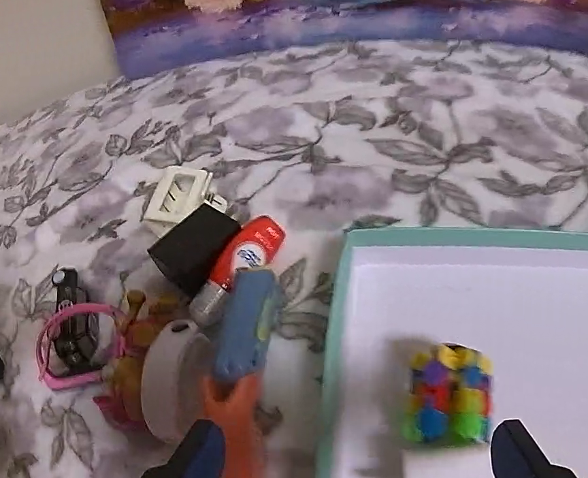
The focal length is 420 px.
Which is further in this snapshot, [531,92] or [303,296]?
[531,92]

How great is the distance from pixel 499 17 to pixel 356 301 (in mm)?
366

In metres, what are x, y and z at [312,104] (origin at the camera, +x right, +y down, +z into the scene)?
(0.013, -0.114, 0.341)

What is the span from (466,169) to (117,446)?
0.292m

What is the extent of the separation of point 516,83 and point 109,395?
0.405m

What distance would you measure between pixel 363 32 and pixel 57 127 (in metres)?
0.399

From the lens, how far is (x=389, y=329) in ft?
0.703

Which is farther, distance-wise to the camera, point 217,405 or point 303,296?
point 303,296

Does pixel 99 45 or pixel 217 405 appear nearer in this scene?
pixel 217 405

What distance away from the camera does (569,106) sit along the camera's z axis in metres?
0.305

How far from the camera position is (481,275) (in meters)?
0.222

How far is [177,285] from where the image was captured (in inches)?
10.54

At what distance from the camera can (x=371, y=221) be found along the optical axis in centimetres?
26.5

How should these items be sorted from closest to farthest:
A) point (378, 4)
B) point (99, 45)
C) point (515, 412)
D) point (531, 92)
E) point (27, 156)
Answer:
1. point (515, 412)
2. point (531, 92)
3. point (378, 4)
4. point (27, 156)
5. point (99, 45)

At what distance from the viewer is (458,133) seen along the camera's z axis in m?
0.303

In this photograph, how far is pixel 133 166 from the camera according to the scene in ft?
1.129

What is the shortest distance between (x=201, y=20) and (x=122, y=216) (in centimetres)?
26.3

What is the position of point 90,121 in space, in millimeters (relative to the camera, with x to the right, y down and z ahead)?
(-253, -153, 462)

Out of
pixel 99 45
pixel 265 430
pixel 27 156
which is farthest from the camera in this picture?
pixel 99 45

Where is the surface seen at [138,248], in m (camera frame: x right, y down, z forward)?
(-0.117, 0.004, 0.299)

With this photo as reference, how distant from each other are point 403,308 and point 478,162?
0.135m

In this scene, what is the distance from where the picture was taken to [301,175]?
298 mm

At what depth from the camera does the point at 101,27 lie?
1.652 ft
